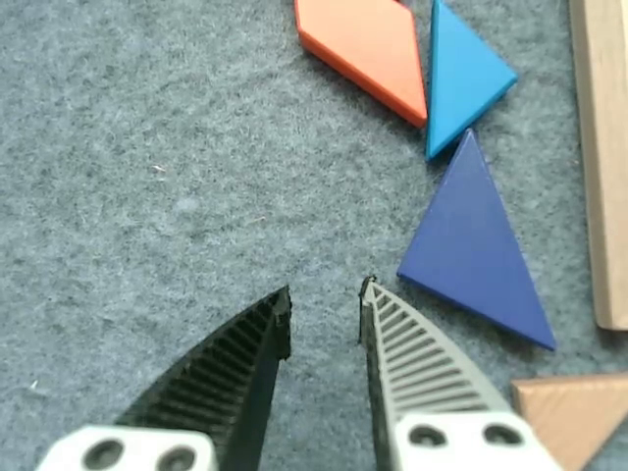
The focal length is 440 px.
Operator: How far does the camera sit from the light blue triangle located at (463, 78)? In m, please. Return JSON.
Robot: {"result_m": 0.129}
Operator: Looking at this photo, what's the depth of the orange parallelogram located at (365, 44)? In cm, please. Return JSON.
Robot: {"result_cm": 13.3}
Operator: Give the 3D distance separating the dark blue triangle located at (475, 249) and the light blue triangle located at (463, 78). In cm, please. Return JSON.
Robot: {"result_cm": 5.0}
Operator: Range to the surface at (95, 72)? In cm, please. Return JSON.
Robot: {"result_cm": 15.6}
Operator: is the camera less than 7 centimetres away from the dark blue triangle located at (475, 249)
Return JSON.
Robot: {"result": false}
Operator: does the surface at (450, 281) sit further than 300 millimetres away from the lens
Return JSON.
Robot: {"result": false}
